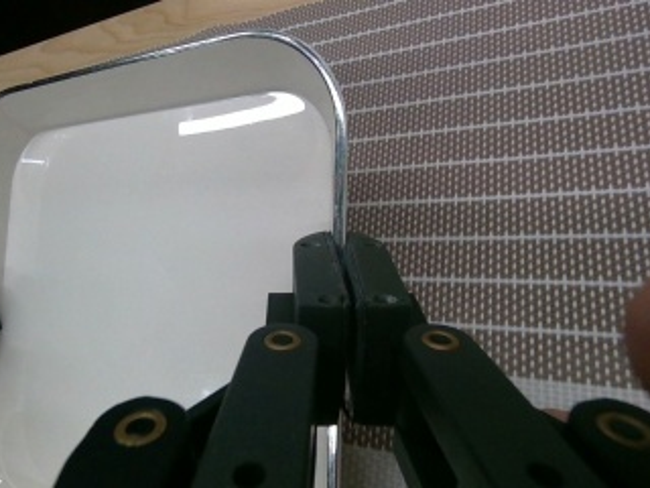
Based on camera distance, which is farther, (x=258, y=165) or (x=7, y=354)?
(x=7, y=354)

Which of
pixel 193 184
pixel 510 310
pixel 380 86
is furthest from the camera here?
pixel 380 86

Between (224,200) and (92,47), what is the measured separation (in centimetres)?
19.8

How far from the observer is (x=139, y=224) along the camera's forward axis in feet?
0.48

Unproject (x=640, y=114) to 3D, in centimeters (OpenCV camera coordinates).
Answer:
(8.6, -3.5, 12.4)

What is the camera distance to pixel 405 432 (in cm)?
7.3

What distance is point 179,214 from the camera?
0.461ft

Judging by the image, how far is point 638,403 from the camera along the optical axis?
0.10m

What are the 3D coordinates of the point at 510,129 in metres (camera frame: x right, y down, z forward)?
(0.056, -0.035, 0.137)

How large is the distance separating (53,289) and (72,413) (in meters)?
0.04

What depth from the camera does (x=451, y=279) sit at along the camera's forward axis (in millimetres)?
128

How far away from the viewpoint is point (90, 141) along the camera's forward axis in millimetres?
162

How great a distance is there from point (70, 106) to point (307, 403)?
0.501 ft

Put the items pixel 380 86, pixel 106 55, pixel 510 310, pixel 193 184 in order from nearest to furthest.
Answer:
1. pixel 510 310
2. pixel 193 184
3. pixel 380 86
4. pixel 106 55

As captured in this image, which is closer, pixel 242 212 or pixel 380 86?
pixel 242 212

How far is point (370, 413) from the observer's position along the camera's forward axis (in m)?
0.08

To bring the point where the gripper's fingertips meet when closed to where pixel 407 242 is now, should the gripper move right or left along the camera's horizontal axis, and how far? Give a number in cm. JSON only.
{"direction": "right", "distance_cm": 2.3}

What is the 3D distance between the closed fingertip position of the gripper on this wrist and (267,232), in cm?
2.4

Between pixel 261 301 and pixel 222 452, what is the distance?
0.07 metres

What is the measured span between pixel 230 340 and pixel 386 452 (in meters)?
0.05

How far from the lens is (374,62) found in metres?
0.17

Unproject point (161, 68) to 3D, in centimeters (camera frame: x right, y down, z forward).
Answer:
(-4.8, -5.1, 12.6)

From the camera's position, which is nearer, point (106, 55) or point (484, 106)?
point (484, 106)

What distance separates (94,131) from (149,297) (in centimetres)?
7.1

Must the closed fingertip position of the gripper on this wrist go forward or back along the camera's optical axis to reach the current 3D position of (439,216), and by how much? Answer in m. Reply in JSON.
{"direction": "forward", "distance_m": 0.023}

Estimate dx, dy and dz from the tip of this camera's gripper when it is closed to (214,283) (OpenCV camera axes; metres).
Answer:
(-0.035, 0.005, 0.017)

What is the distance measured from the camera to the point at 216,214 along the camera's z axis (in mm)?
134
